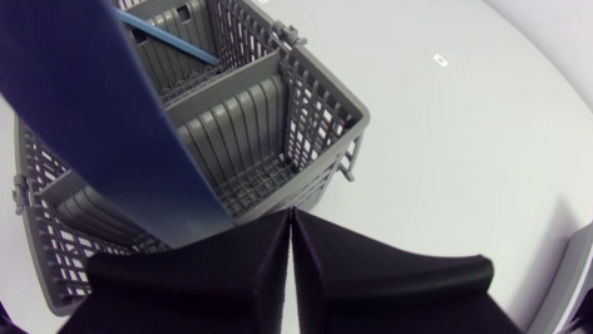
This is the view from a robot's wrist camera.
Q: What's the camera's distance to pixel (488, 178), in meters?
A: 0.232 m
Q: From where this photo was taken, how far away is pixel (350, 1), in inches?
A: 12.8 in
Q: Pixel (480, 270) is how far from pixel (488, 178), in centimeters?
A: 24.7 cm
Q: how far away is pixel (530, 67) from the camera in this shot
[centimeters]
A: 31.5 cm
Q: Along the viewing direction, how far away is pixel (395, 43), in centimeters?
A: 29.7 cm
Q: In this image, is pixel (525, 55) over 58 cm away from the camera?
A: no
